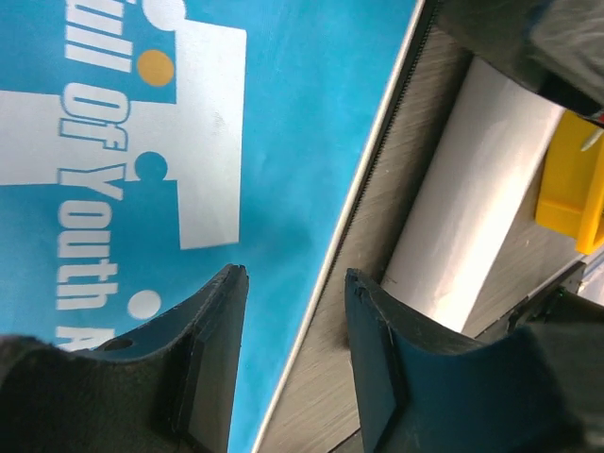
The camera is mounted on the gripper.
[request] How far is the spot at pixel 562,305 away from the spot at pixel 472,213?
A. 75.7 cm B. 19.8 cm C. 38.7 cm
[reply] C
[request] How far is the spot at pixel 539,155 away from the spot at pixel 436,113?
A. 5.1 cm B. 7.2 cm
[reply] B
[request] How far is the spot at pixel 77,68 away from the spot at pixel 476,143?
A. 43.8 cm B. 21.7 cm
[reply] B
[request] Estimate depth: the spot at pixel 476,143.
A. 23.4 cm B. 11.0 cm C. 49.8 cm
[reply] A
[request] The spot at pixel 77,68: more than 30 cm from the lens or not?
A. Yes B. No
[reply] B
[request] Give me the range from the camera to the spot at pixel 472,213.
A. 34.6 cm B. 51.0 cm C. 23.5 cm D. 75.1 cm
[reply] C
